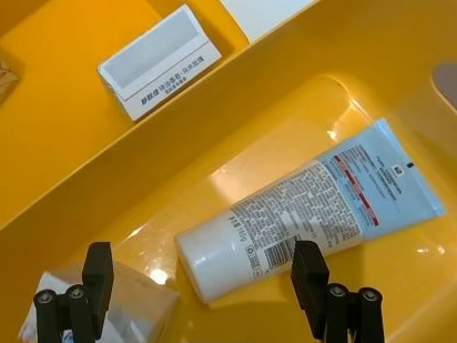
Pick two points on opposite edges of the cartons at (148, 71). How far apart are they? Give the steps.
True size ~ 5.9 cm
Endpoints: (115, 95), (203, 32)
Apparent size = sqrt((203 - 115)**2 + (95 - 32)**2) = 108 px
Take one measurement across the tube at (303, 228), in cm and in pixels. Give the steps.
True size ~ 16.1 cm
Endpoints: (196, 290), (414, 165)
Apparent size = sqrt((414 - 196)**2 + (290 - 165)**2) = 251 px
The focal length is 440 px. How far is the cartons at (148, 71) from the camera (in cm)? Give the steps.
Distance from the camera = focal length * true size / apparent size = 440 * 5.9 / 108 = 24.0 cm
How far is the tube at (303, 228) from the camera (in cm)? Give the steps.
Distance from the camera = focal length * true size / apparent size = 440 * 16.1 / 251 = 28.2 cm
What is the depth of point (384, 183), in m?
0.281
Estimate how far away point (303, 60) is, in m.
0.282
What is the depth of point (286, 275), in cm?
30.8
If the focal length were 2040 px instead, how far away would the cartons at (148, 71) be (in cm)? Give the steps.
Distance from the camera = focal length * true size / apparent size = 2040 * 5.9 / 108 = 111.4 cm
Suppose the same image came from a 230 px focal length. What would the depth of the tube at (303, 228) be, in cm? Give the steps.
Distance from the camera = focal length * true size / apparent size = 230 * 16.1 / 251 = 14.8 cm
